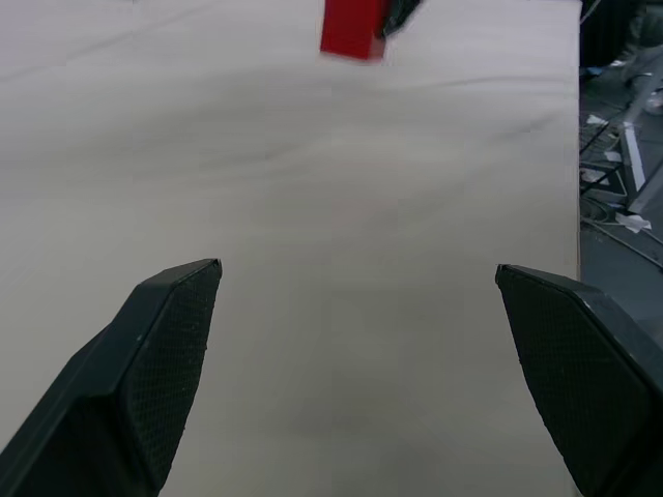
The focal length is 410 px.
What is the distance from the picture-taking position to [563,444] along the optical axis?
0.241ft

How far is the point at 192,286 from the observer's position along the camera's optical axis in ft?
0.268

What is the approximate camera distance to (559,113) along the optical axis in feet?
1.039

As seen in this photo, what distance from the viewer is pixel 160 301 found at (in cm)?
6.9

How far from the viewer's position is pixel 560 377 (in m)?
0.075

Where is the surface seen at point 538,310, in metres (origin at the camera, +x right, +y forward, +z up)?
(0.042, 0.083, -0.012)

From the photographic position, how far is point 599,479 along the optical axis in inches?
2.56

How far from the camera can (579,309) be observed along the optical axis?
7.0 cm

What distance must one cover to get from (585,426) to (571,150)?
10.31 inches

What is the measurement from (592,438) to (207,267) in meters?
0.081

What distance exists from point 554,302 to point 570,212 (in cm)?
18.3

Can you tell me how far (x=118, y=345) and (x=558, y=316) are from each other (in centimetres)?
7.6

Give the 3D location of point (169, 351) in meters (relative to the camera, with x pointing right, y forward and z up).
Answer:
(-0.028, 0.070, -0.017)

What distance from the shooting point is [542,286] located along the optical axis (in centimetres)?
8.2

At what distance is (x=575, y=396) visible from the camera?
0.071 meters

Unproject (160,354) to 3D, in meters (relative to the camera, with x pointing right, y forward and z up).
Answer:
(-0.028, 0.066, -0.017)
